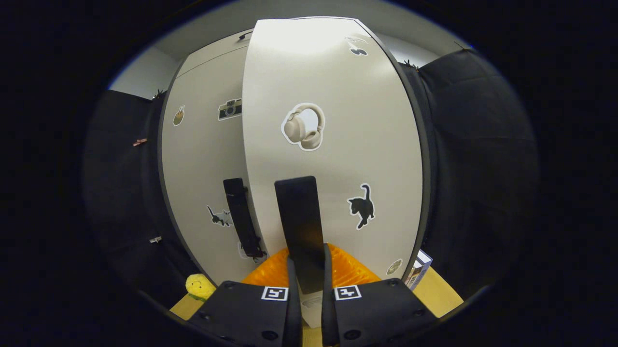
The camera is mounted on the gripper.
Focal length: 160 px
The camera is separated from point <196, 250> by 7.8 inches.
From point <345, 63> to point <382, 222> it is 7.5 inches.
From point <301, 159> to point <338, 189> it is 1.6 inches.
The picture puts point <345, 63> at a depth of 4.4 inches.
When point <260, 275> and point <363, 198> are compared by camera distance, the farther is point <363, 198>.
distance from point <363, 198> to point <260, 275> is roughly 4.4 inches
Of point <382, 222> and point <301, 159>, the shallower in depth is point <301, 159>.
